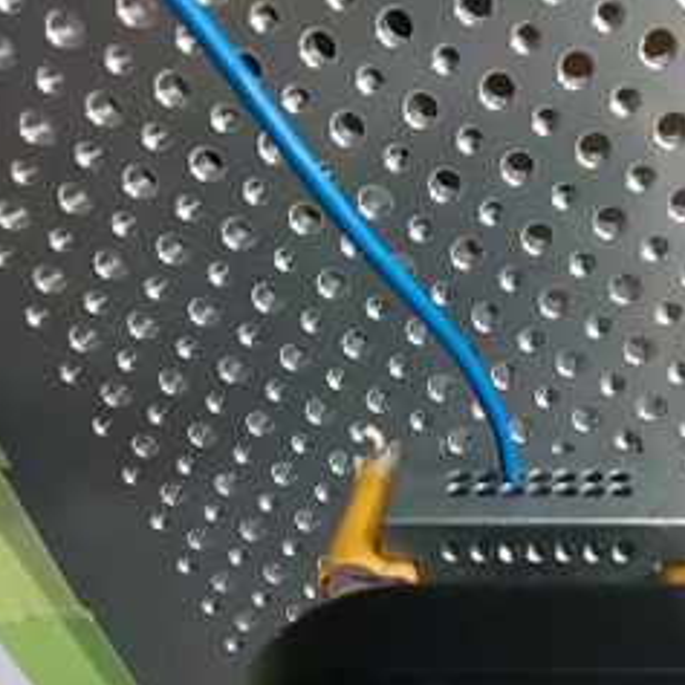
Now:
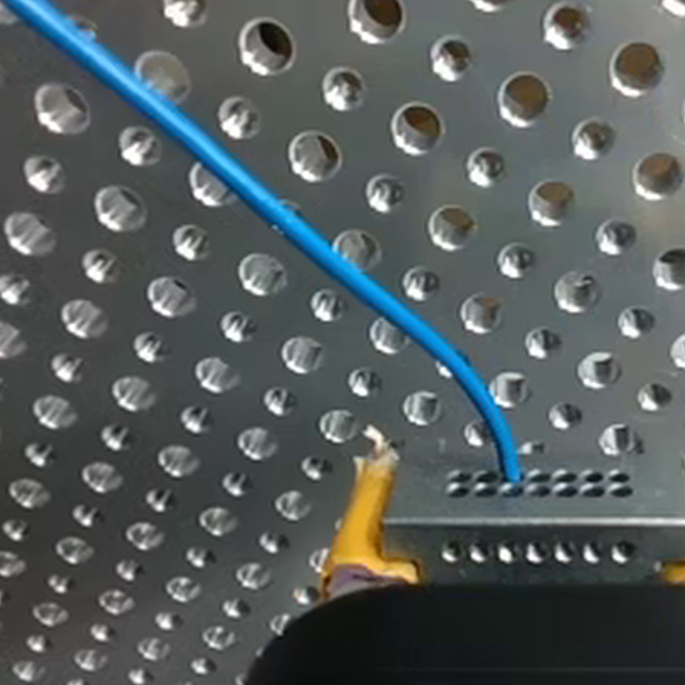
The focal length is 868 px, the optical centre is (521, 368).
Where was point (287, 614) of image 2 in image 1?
hidden
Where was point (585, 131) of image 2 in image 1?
out of view
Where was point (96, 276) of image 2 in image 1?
[415, 426]
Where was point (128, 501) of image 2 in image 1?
hidden
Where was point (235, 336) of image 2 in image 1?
hidden
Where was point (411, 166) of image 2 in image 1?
[632, 370]
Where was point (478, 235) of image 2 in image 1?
[668, 411]
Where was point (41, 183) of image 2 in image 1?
[395, 371]
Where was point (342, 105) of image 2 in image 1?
[594, 334]
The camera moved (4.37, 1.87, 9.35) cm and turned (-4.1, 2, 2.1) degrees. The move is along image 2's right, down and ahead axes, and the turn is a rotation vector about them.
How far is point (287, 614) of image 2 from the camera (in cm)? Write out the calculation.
Same point in image 1: hidden, so can't triangulate
Depth ≈ 23.4 cm
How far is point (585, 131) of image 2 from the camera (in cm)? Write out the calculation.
Same point in image 1: out of view, so can't triangulate
Depth ≈ 16.0 cm
